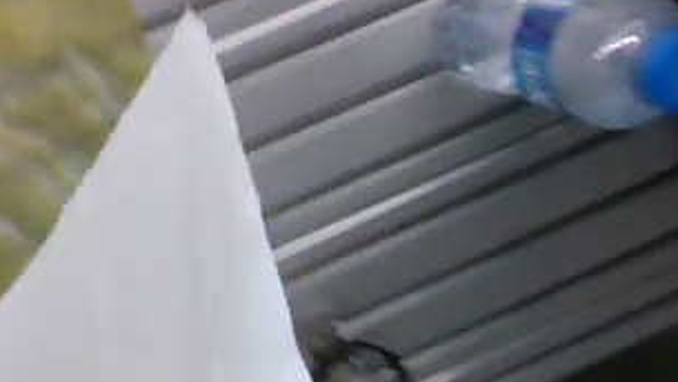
Operator: What distance separates the point at <639, 298> from the camera in cm? Digits only.
Robot: 62.2
Operator: What distance separates the point at <585, 105> from the camera in cm? Digits only.
Robot: 41.1
Operator: What distance separates the point at <439, 78> from the camera in cm? Digits only.
Robot: 53.7
